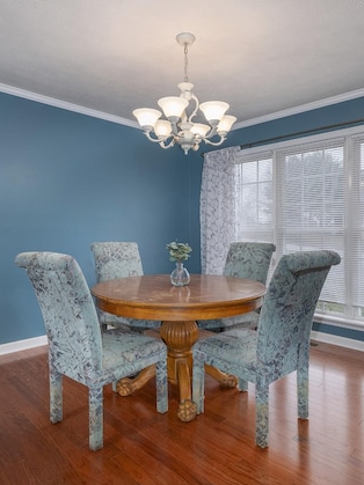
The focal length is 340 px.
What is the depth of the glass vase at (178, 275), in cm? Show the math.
Edges: (180, 261), (180, 286)
Real size ≈ 17.8 cm
Size in pixels = 286 − 261 = 25 px
Distance from the camera = focal length × real size ÷ size in pixels = 340 × 17.8 ÷ 25 = 242.1 cm
